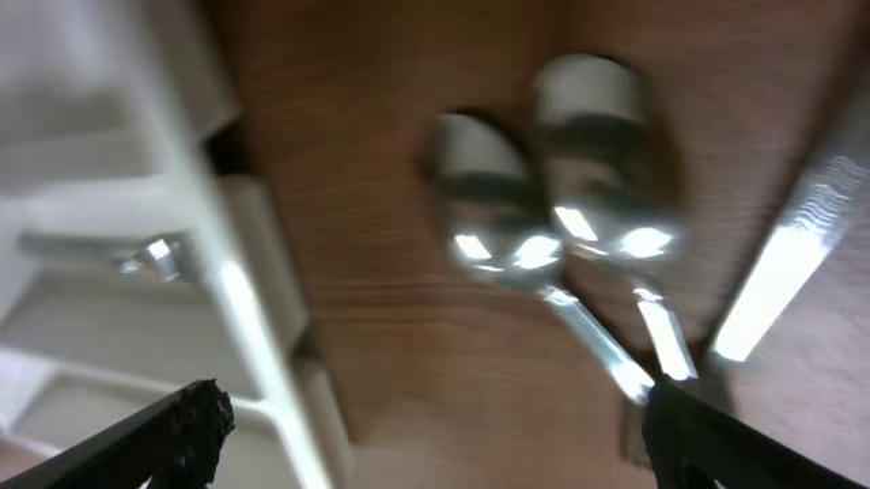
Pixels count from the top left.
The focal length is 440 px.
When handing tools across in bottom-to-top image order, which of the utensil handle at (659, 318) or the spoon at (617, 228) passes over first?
The utensil handle.
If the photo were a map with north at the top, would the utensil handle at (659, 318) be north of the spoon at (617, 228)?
No.
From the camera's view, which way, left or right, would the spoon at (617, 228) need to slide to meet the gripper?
Left.
